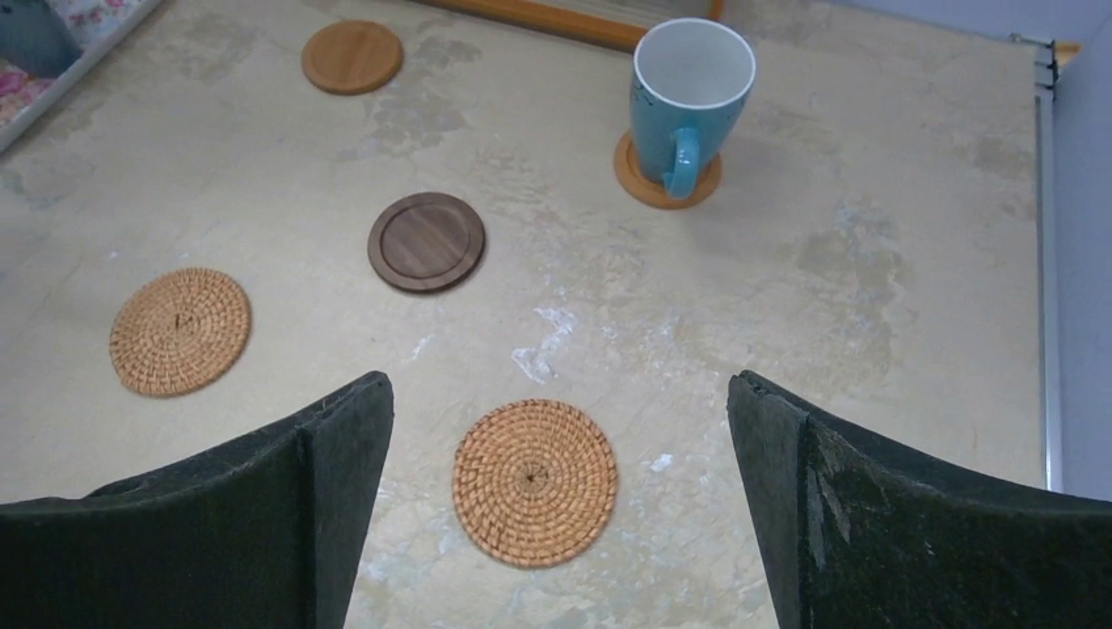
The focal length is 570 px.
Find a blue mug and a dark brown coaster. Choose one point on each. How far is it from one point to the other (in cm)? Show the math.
Blue mug: at (693, 58), depth ≈ 40.8 cm
Dark brown coaster: at (426, 243), depth ≈ 43.9 cm
Difference across the image ≈ 23.7 cm
Depth difference = 43.9 - 40.8 = 3.1 cm
Straight-line distance = √(difference across the image² + depth difference²) = √(23.7² + 3.1²) = 23.9 cm
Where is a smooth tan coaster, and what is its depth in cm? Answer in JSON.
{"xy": [647, 190], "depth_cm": 46.1}
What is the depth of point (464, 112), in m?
0.500
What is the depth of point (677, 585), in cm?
35.0
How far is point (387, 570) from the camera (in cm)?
35.0
